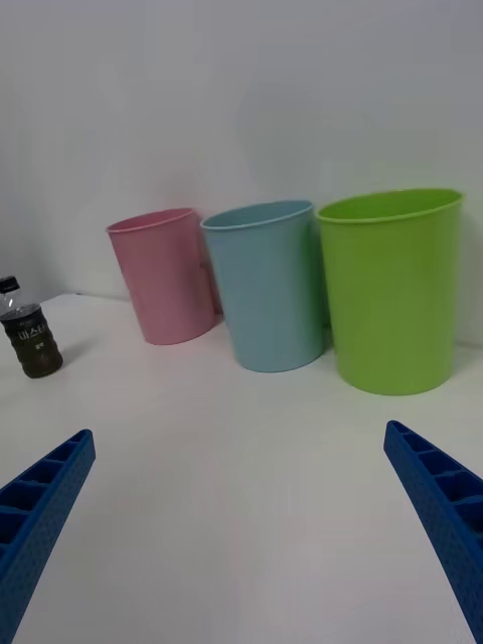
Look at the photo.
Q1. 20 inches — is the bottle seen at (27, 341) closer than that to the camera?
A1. no

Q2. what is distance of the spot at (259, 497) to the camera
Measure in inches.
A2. 15.4 inches

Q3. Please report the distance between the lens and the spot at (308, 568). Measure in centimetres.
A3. 32.4 centimetres

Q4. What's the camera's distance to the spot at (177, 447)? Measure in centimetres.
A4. 47.8 centimetres

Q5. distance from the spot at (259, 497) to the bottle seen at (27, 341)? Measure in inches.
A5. 19.9 inches

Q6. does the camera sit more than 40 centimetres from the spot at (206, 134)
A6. yes

